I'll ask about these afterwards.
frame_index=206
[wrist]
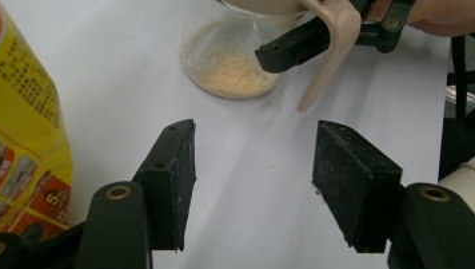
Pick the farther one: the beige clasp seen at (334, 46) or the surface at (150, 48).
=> surface at (150, 48)
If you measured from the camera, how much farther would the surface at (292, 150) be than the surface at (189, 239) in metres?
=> 0.041
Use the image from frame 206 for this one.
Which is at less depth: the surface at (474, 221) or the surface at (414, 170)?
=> surface at (474, 221)
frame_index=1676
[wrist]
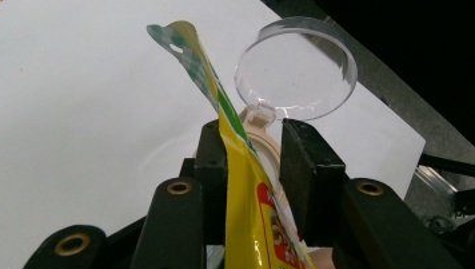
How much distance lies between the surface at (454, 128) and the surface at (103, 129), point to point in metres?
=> 1.627
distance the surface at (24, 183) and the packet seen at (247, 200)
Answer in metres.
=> 0.256
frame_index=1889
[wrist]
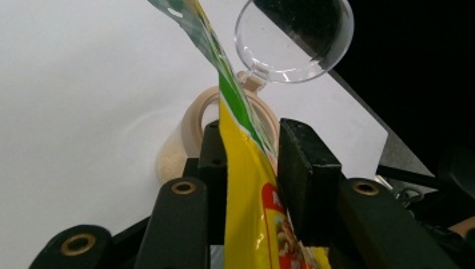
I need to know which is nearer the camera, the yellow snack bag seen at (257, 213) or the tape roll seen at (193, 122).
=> yellow snack bag
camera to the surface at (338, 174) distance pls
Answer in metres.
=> 0.077
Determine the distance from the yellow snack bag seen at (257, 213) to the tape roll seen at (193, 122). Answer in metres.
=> 0.130
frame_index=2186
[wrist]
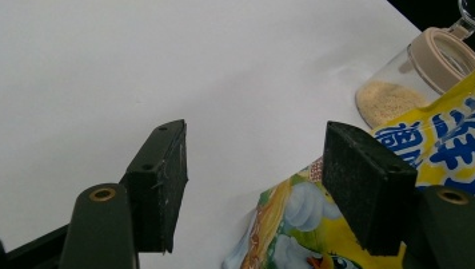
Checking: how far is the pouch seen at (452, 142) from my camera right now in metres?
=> 0.112
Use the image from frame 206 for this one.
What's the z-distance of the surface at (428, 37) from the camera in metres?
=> 0.291
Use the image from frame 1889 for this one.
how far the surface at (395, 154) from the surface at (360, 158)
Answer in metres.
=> 1.329
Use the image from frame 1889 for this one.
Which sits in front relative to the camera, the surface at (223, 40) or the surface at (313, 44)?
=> surface at (313, 44)
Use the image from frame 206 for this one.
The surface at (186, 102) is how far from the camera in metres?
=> 0.201
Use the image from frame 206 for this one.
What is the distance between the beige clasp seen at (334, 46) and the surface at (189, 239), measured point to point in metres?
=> 0.127
